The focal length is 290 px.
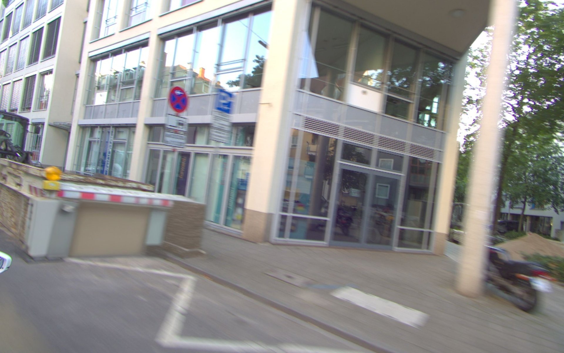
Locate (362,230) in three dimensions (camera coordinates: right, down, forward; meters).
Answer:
(2.78, 1.57, 10.20)

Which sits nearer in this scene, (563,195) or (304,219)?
(304,219)

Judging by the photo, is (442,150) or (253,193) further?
(442,150)

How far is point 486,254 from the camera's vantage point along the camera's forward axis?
546cm

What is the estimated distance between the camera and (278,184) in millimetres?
7659

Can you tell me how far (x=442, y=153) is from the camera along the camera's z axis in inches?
384

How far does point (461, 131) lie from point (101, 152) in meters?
15.1

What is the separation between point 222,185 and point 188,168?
6.01 ft

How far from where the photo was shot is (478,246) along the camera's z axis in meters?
5.45

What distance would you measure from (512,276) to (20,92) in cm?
2902

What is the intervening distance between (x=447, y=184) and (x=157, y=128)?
36.2 feet

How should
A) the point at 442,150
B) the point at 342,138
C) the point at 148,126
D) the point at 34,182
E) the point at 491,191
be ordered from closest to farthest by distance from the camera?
the point at 34,182
the point at 491,191
the point at 342,138
the point at 442,150
the point at 148,126

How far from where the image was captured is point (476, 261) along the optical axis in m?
5.44

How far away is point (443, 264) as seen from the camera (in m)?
7.97

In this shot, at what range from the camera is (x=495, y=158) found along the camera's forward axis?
545cm

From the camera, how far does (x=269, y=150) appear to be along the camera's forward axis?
754cm

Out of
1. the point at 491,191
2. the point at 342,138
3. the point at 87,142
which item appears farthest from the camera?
the point at 87,142

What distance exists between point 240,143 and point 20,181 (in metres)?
5.02

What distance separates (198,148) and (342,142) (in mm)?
4631

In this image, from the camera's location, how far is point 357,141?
8.49 metres

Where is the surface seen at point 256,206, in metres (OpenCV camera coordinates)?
(-0.69, 0.56, 7.59)

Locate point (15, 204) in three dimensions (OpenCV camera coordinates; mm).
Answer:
(-5021, 361, 5426)

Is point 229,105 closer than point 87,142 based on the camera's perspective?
Yes
